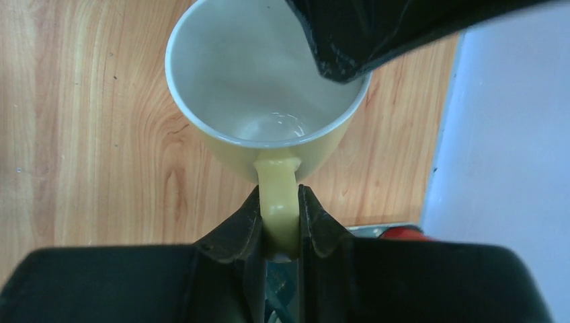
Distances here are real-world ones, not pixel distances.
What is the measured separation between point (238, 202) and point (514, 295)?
0.268 m

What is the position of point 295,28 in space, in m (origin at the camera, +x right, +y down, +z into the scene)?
(0.007, -0.064, 0.140)

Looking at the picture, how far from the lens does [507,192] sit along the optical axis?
35.4cm

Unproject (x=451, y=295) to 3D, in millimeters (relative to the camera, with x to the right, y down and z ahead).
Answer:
(18, 15, 31)

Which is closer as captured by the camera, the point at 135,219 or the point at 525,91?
the point at 135,219

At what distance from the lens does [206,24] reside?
0.125 metres

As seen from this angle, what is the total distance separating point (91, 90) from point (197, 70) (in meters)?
0.140

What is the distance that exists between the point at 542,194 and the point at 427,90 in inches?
6.92

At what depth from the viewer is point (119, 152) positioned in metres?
0.234

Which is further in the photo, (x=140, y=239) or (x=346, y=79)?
(x=140, y=239)

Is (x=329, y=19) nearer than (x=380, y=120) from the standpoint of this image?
Yes

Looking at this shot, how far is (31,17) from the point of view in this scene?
0.642ft

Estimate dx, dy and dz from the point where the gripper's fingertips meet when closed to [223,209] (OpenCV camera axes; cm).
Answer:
(-5.2, 3.1, 13.4)

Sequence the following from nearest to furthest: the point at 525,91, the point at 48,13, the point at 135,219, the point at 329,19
the point at 329,19 < the point at 48,13 < the point at 135,219 < the point at 525,91

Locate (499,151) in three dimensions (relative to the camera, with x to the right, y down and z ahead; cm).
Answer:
(27.9, -1.1, 36.6)

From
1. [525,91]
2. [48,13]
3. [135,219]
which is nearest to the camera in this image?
[48,13]

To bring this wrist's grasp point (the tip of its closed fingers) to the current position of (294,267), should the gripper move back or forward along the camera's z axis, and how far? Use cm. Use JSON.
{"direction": "forward", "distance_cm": 11.0}

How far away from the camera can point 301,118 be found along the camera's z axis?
0.575 ft

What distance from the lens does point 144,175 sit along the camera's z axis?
0.246 metres

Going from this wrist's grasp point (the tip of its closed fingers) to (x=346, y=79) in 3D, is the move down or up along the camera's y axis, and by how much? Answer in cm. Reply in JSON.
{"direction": "up", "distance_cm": 4.7}

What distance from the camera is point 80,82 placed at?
0.702 feet

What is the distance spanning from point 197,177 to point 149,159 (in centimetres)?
4.4

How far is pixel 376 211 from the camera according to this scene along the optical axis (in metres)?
0.377

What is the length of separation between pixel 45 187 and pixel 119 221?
58mm

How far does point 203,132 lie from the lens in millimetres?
102

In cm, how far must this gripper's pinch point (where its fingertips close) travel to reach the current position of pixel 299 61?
7.2

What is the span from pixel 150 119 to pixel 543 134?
42.0 cm
